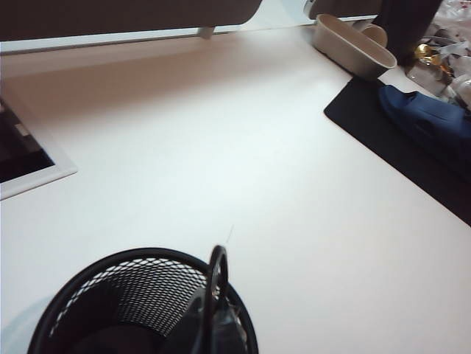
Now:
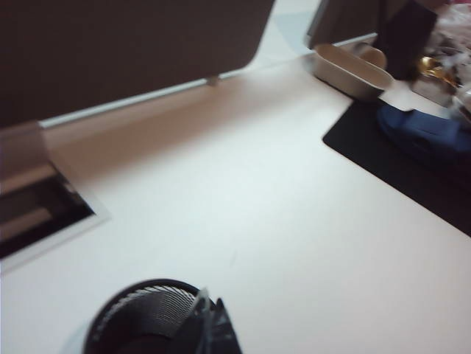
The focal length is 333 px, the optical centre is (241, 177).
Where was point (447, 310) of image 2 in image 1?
[458, 304]
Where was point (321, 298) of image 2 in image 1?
[329, 285]
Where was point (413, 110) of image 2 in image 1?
[416, 93]
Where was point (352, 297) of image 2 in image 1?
[363, 286]
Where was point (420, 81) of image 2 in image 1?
[416, 67]
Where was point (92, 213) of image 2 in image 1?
[51, 163]
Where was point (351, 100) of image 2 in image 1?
[350, 76]
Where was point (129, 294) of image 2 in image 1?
[109, 268]
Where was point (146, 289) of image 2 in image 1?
[132, 261]
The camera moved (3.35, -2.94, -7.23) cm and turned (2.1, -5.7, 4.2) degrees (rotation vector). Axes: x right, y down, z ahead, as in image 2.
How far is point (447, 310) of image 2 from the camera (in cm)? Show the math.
Match in image 1: (458, 304)
Lens distortion: small
Corrected for the turn = (458, 304) rotated by (-2.1, 5.7, -4.2) degrees = (523, 309)
Disparity in x = 523 - 447 = 76 px
Pixels from centre = 523 - 241 = 282 px
Depth = (focal length * move right - pixels from centre * move ahead) / disparity = (333 * 3.35 - 282 * (-7.23)) / 76 = (1115.55 - (-2038.86)) / 76 = 3154.41 / 76 = 41.5 cm
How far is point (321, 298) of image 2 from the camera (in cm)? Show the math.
Match in image 1: (329, 285)
Lens distortion: small
Corrected for the turn = (329, 285) rotated by (-2.1, 5.7, -4.2) degrees = (375, 294)
Disparity in x = 375 - 321 = 54 px
Pixels from centre = 375 - 241 = 134 px
Depth = (focal length * move right - pixels from centre * move ahead) / disparity = (333 * 3.35 - 134 * (-7.23)) / 54 = (1115.55 - (-968.82)) / 54 = 2084.37 / 54 = 38.6 cm
